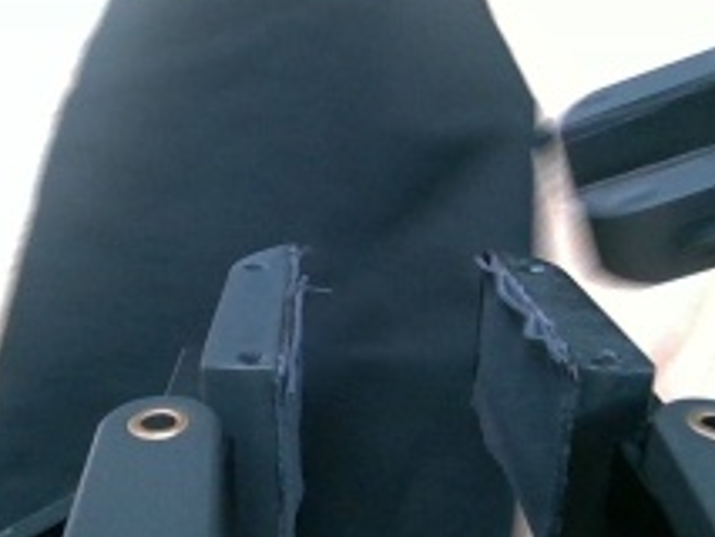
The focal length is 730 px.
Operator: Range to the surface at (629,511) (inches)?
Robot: 2.9 in.
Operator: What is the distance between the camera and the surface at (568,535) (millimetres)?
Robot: 79 mm.
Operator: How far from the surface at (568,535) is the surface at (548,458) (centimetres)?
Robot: 0.8 cm.
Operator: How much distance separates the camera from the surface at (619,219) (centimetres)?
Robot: 14.2 cm.
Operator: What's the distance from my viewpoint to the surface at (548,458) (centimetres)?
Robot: 8.1 cm.
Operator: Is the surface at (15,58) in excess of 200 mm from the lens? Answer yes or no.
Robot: Yes.
